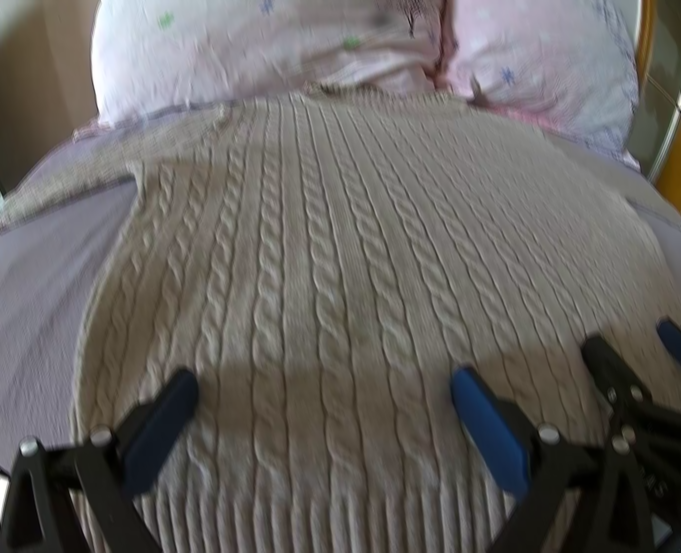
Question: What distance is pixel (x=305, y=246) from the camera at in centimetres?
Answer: 15.3 cm

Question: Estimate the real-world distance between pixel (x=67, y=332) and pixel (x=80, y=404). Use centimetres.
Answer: 6.4 cm

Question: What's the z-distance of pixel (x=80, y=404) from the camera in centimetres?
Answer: 8.1 cm

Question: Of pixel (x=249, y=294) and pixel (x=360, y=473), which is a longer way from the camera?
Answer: Pixel (x=249, y=294)

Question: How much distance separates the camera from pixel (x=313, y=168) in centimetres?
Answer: 20.6 cm

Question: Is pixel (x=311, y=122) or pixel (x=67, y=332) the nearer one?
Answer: Pixel (x=67, y=332)

